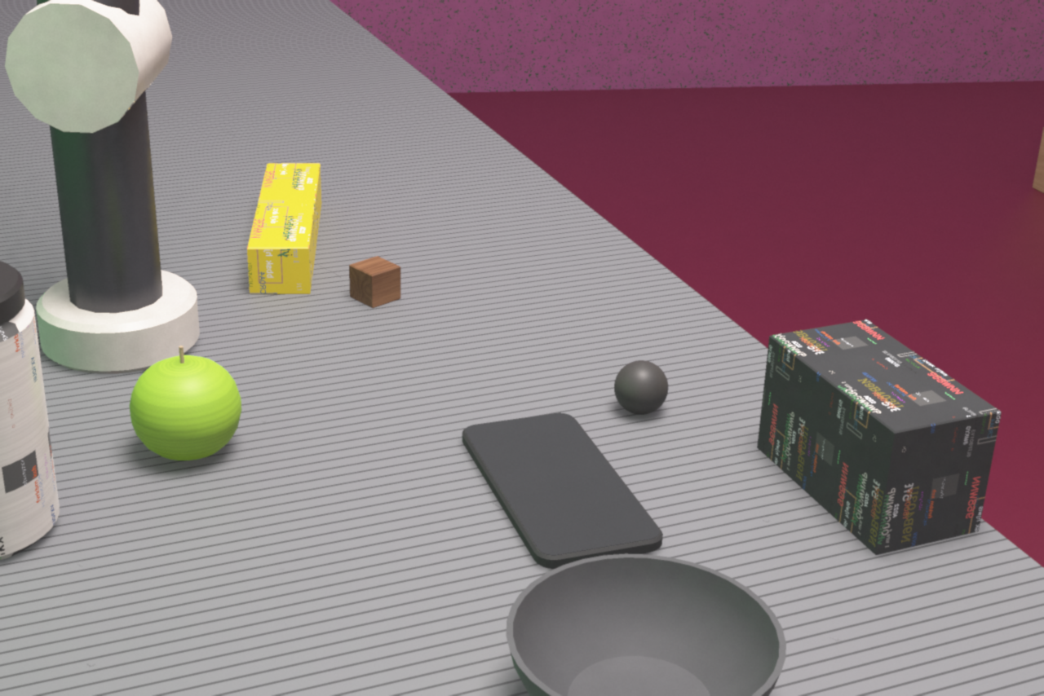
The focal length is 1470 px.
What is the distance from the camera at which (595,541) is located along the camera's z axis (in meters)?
0.776

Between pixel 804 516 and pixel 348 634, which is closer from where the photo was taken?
pixel 348 634

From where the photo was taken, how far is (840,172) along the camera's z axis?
12.634 feet

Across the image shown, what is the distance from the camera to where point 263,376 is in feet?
3.134

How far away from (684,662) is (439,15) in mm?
3812

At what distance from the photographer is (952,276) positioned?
323.0 cm

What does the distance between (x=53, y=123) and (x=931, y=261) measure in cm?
270.7

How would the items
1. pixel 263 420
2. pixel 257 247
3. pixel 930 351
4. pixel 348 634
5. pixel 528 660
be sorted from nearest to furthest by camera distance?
pixel 528 660 < pixel 348 634 < pixel 263 420 < pixel 257 247 < pixel 930 351

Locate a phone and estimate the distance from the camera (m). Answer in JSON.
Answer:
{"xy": [559, 490], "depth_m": 0.821}

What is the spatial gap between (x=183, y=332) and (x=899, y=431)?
0.471 meters

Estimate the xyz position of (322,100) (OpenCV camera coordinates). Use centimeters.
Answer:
(-20.6, -25.5, 151.9)

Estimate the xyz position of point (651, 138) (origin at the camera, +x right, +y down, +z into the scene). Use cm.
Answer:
(35.8, -58.1, 407.3)

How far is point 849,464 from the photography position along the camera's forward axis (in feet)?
2.608

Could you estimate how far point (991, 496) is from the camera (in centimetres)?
239.5

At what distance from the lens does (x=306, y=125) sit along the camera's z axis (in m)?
1.440

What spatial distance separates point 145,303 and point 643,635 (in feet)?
1.427

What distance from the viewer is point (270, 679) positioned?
2.230 ft

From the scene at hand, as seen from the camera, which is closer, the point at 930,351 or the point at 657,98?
the point at 930,351

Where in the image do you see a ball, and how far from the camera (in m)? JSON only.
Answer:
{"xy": [641, 387], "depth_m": 0.901}
